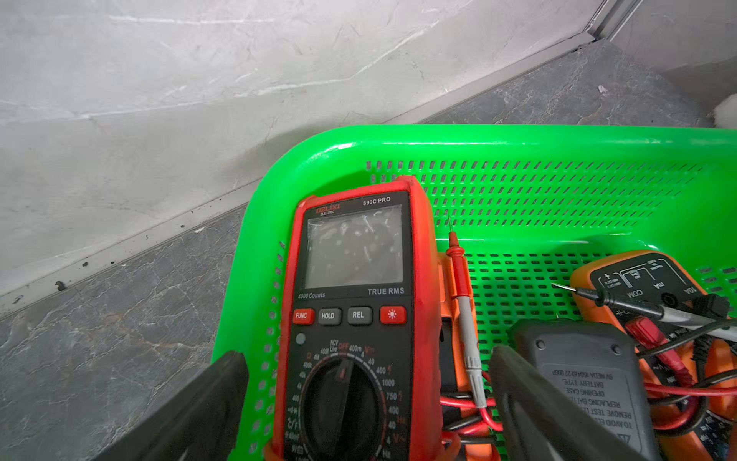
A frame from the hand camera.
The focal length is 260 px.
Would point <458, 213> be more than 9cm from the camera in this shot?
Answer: Yes.
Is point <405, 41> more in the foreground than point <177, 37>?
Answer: No.
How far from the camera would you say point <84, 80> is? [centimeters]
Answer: Estimated at 15.2cm.
